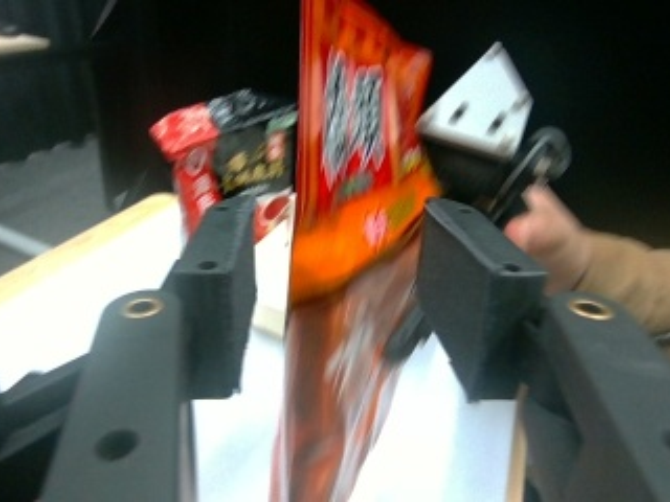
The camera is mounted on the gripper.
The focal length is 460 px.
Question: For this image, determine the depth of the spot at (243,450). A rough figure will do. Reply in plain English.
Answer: Along the camera's viewing axis, the spot at (243,450) is 14 inches out.

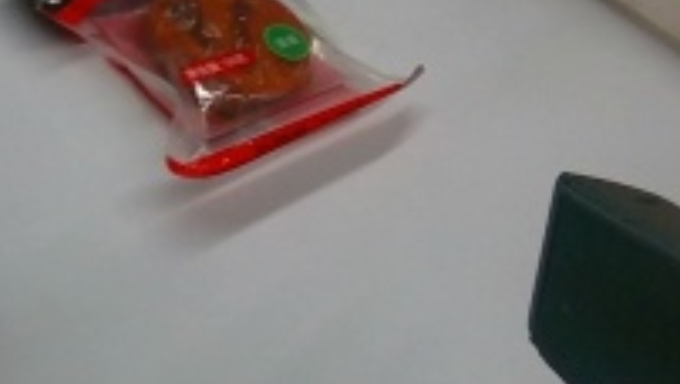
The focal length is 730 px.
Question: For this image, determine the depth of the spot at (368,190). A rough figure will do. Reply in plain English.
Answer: Along the camera's viewing axis, the spot at (368,190) is 10 inches out.

